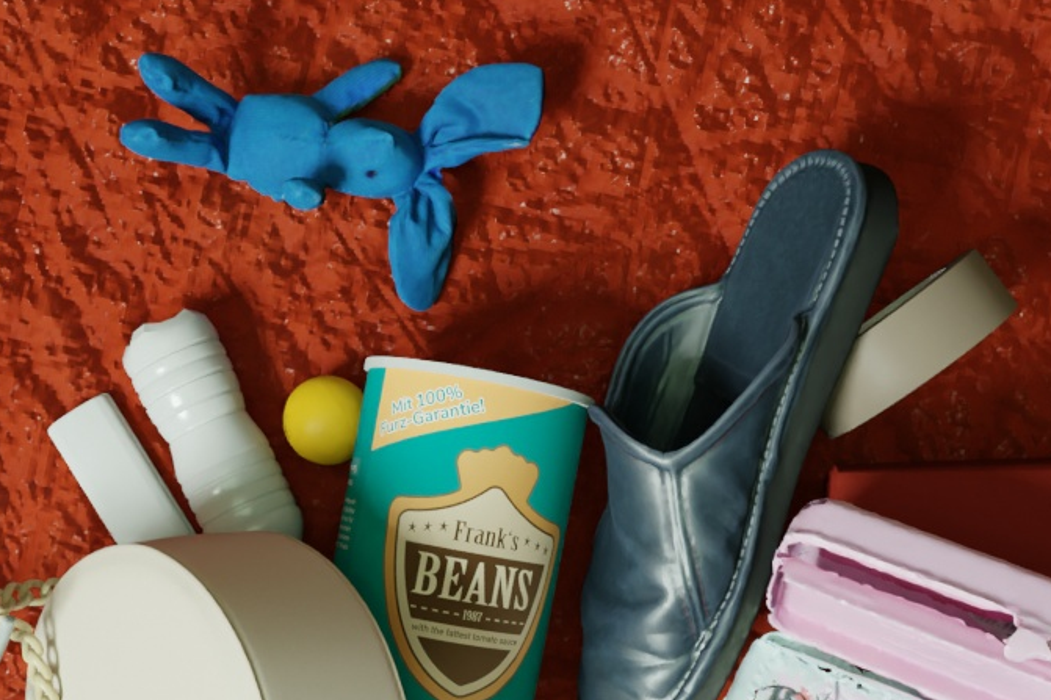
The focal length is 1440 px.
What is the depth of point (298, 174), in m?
0.598
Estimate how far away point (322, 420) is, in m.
0.626
